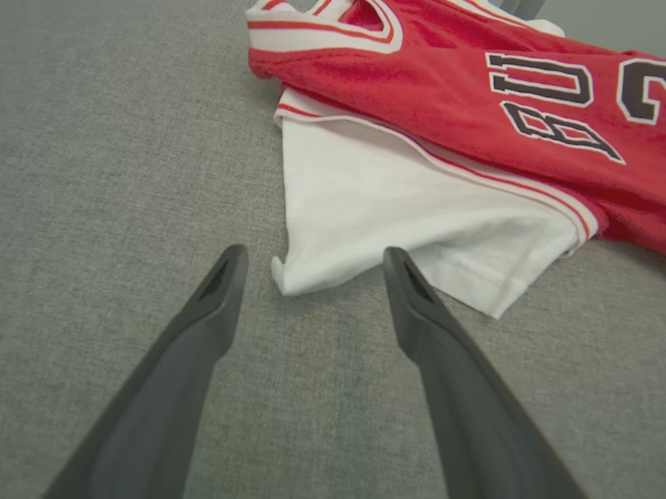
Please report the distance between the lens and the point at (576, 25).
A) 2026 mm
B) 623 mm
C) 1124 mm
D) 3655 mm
B
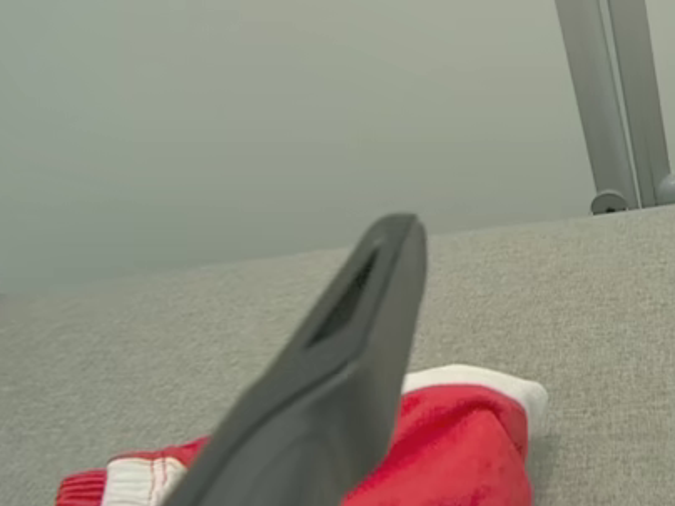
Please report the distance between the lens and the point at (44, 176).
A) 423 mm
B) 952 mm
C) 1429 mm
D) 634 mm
B
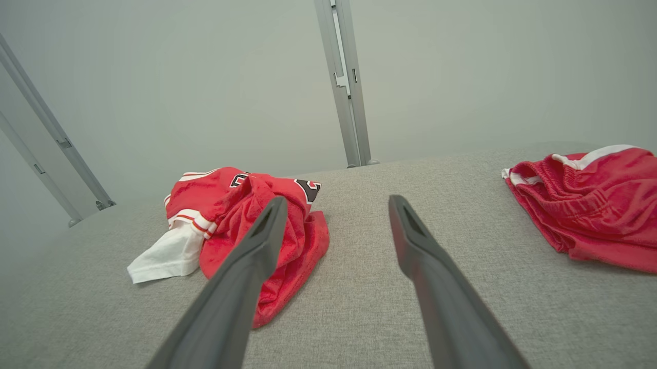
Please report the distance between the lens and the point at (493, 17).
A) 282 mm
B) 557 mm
B
